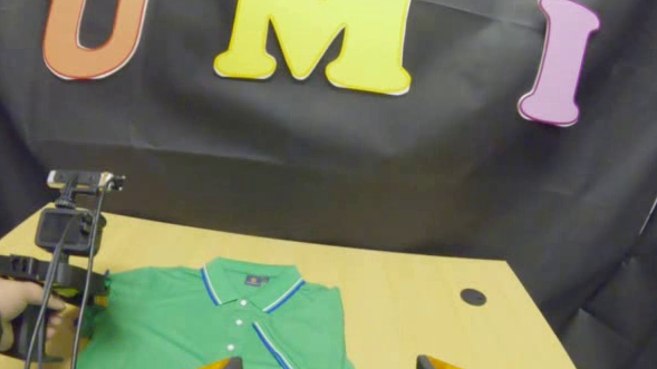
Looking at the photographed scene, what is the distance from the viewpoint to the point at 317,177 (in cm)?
68.8

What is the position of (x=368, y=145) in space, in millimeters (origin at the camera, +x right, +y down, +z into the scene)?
(75, -83, 661)

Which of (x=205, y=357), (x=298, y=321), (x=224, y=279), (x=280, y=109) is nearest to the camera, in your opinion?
(x=205, y=357)

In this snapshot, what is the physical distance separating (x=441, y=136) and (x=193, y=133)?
0.473m

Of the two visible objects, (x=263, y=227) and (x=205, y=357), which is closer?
(x=205, y=357)

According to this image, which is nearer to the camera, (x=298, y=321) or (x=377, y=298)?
(x=298, y=321)

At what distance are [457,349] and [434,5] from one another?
677 millimetres

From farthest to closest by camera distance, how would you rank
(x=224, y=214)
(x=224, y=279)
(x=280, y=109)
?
(x=224, y=214) > (x=280, y=109) > (x=224, y=279)

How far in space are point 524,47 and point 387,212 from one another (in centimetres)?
47.8

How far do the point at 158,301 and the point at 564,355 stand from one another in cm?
68.9

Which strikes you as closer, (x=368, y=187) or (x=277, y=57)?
(x=277, y=57)

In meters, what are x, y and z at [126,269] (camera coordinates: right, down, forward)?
(-0.363, 0.165, 0.550)

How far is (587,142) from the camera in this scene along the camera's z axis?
0.621 m

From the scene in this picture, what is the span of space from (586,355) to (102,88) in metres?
1.433

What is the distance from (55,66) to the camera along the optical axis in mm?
580

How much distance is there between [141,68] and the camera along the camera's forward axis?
60.7cm

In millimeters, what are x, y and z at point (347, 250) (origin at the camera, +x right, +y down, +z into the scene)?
(40, 158, 748)

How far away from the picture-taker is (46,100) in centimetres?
60.3

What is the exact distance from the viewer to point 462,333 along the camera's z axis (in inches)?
20.15

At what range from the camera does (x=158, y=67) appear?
0.610 m

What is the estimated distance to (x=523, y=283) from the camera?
77.4cm

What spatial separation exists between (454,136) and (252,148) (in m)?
0.384

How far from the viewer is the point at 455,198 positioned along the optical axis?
70.2cm
